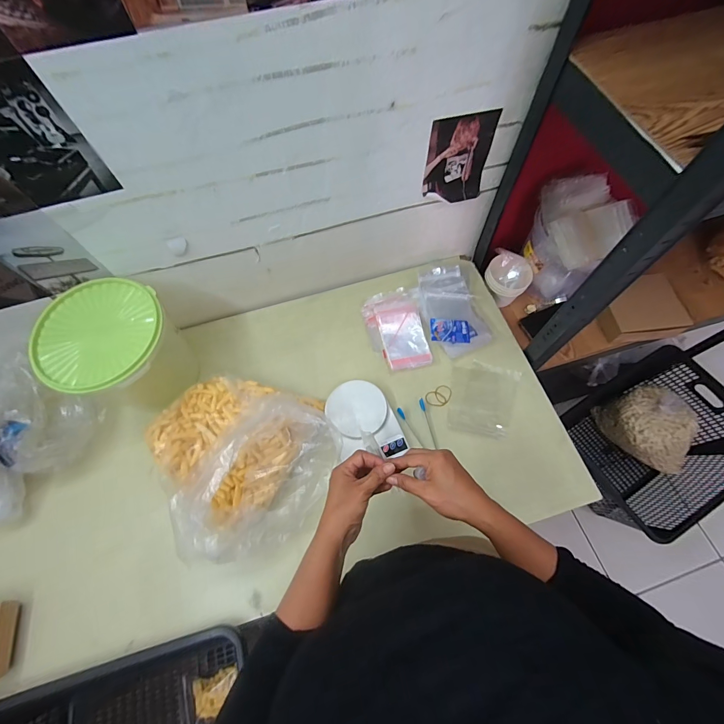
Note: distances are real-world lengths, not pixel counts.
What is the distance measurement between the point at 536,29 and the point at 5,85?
0.64 meters

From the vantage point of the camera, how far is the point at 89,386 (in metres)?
0.56

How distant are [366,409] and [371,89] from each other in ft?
1.69

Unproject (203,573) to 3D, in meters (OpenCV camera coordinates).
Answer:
(-0.280, 0.373, 0.610)

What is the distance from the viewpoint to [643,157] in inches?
15.58

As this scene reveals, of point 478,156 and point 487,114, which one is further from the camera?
point 478,156

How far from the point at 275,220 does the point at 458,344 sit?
0.44 m

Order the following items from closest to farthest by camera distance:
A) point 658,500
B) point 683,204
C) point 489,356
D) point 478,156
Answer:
point 683,204, point 478,156, point 489,356, point 658,500

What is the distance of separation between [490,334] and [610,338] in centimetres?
34.0

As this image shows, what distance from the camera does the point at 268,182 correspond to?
22.04 inches

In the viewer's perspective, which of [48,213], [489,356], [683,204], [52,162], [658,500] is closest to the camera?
[683,204]

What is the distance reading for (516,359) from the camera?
745 millimetres

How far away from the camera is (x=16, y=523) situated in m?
0.65

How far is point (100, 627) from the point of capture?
589 millimetres

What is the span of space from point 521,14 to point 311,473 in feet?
2.39

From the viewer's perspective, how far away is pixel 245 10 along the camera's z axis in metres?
0.37

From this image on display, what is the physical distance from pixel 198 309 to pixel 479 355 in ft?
2.03

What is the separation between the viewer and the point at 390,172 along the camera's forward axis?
604 mm

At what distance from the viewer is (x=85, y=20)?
34.4 centimetres

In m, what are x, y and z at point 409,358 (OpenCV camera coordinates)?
(0.102, -0.007, 0.749)

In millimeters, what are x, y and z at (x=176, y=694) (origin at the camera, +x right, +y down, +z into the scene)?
(-400, 716, 742)

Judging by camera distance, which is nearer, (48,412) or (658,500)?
(48,412)

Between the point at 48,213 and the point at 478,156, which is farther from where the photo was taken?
the point at 478,156
